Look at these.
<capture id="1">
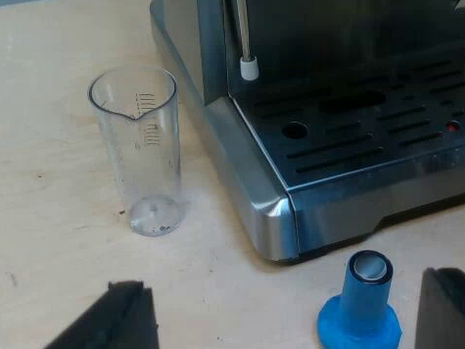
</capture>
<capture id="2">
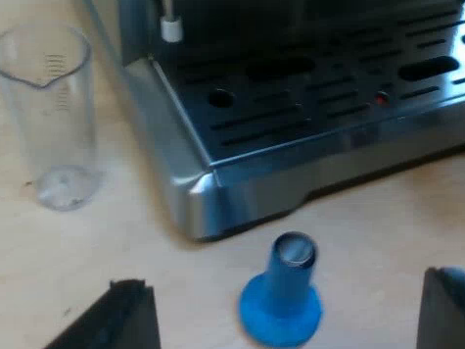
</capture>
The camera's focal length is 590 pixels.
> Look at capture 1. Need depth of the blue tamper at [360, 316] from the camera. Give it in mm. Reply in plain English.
The blue tamper at [360, 316] has a depth from the camera of 330 millimetres.
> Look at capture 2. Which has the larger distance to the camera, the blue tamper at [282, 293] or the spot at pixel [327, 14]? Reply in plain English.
Comparing the spot at pixel [327, 14] and the blue tamper at [282, 293], the more distant object is the spot at pixel [327, 14].
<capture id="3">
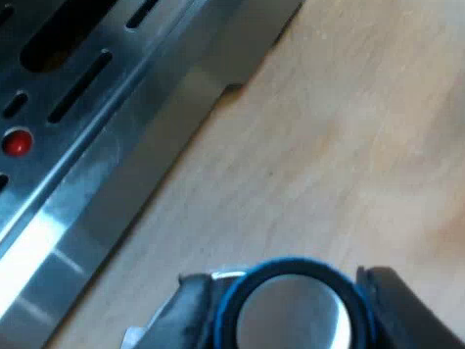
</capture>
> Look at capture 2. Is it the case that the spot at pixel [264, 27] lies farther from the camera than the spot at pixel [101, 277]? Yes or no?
Yes
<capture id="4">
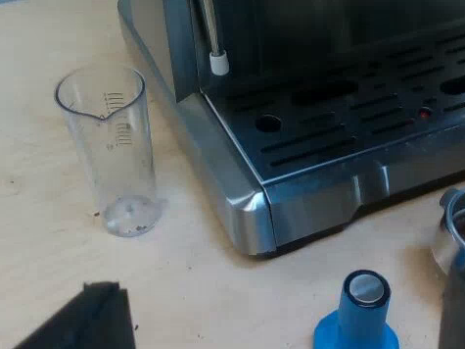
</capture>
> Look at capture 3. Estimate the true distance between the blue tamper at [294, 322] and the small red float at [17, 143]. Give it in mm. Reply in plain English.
The Euclidean distance from the blue tamper at [294, 322] to the small red float at [17, 143] measures 158 millimetres.
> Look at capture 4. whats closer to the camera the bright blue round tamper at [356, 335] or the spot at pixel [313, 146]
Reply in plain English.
Between the bright blue round tamper at [356, 335] and the spot at pixel [313, 146], the one closer to the camera is the bright blue round tamper at [356, 335].
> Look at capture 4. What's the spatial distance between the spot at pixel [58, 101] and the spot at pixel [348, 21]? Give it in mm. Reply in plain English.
The Euclidean distance from the spot at pixel [58, 101] to the spot at pixel [348, 21] measures 238 millimetres.
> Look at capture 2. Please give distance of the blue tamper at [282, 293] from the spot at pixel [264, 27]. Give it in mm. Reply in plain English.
In the real scene, the blue tamper at [282, 293] and the spot at pixel [264, 27] are separated by 223 millimetres, point to point.
